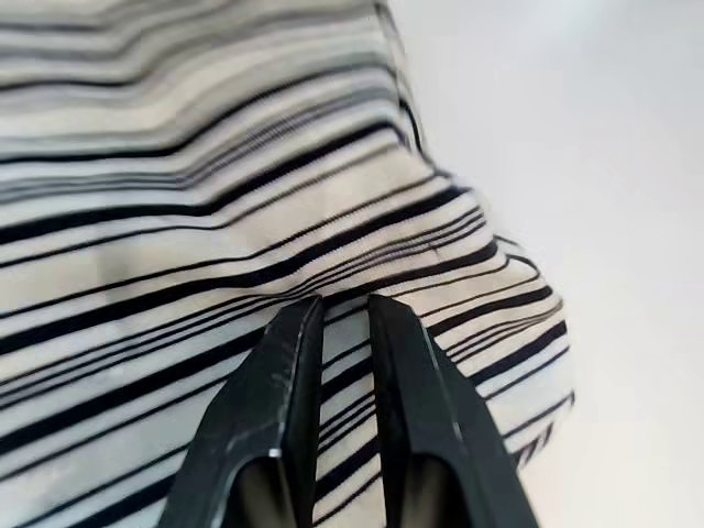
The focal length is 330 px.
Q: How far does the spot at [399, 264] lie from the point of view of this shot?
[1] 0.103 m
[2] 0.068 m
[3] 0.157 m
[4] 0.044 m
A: 1
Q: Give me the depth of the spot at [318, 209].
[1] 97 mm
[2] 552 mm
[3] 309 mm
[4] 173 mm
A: 1
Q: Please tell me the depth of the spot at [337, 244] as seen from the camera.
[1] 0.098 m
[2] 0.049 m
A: 1
